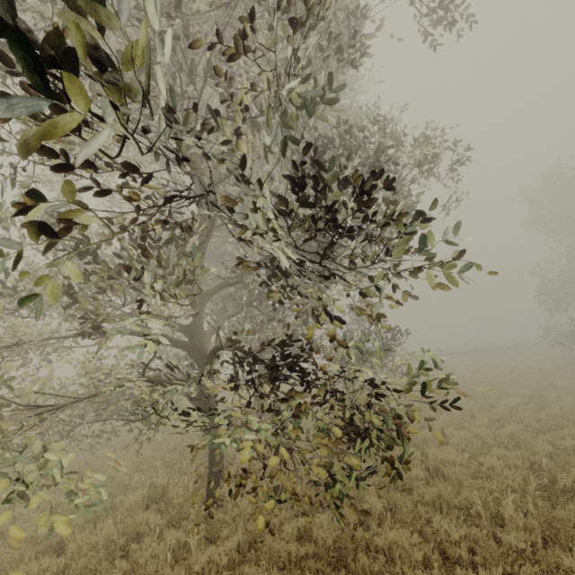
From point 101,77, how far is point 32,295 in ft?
3.88

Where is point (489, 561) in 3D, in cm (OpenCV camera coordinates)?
(302, 410, 430)

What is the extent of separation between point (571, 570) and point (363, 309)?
5357 mm

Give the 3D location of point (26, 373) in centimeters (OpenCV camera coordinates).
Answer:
(-648, 213, 713)

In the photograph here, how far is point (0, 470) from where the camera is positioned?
292cm

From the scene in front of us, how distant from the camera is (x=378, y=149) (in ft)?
16.7

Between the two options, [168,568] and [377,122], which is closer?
[168,568]

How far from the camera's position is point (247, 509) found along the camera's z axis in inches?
221

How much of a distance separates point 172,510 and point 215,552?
6.15 ft

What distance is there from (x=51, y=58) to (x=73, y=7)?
26 cm

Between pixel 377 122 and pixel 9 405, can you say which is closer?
pixel 9 405

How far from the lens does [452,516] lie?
17.1 ft

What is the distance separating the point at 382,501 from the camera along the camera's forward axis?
5984 mm

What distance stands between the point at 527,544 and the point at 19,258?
7297 millimetres

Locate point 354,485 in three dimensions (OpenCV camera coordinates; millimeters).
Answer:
(1532, 4535, 6582)

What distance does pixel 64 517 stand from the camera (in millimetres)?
2732

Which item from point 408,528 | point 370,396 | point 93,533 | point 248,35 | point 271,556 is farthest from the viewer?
point 93,533

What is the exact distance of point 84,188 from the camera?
166 centimetres

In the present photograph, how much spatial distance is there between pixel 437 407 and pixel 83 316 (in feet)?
44.3

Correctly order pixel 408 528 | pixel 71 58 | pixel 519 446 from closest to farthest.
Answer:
pixel 71 58
pixel 408 528
pixel 519 446

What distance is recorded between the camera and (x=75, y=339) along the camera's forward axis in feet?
26.6

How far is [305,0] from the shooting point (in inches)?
85.0

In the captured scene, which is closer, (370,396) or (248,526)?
(370,396)
